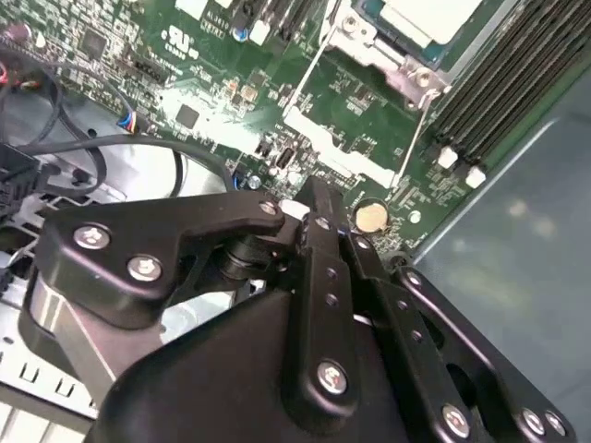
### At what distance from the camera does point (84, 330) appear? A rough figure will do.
64 millimeters.

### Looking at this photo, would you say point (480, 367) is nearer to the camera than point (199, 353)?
No.

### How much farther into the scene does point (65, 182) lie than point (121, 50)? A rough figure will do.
47 millimeters.

